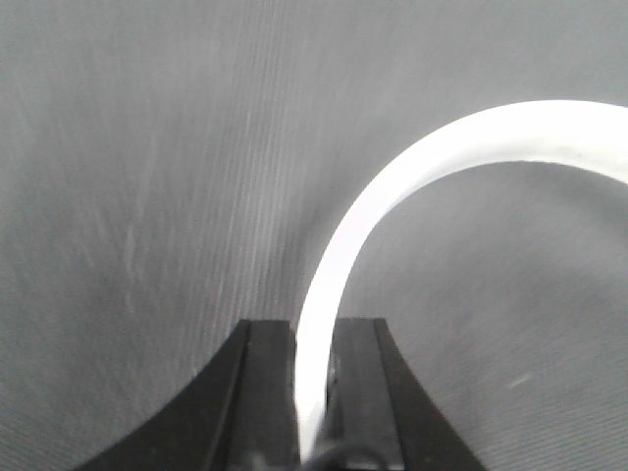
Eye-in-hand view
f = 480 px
Input: What's the distance to the pipe located at (412, 173) from the camera position? No need to be exact. Reply in plain English.
Output: In this image, the depth of the pipe located at (412, 173) is roughly 13 cm.
Input: Is the distance from the camera to point (260, 91) smaller than the distance from the camera to point (50, 342)? Write 1 for yes and 0 for no.
Output: 0
Input: which one closer to camera, point (109, 100) or point (84, 276)? Reply in plain English.
Output: Of point (109, 100) and point (84, 276), the lower depth value goes to point (84, 276).
Input: From the viewpoint of this shot, is point (433, 25) under 50 cm away? Write 1 for yes and 0 for no.
Output: 1
Input: How far is point (217, 169) from where the picture was taken? No need to be exact. Reply in plain English.
Output: Measured from the camera, point (217, 169) is 20 cm away.
